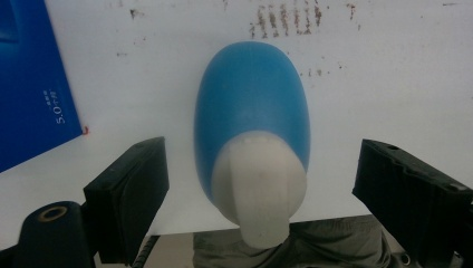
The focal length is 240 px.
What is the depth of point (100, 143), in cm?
27.1
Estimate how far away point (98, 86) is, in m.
0.253
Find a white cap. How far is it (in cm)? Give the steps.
Pixel: (258, 175)
Edges: (226, 144), (288, 220)
Apparent size = √((288 - 226)² + (220 - 144)²) = 98 px
Physical size ≈ 3.1 cm
Depth = focal length × physical size / apparent size = 240 × 3.1 / 98 = 7.6 cm
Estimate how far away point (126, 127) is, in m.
0.267
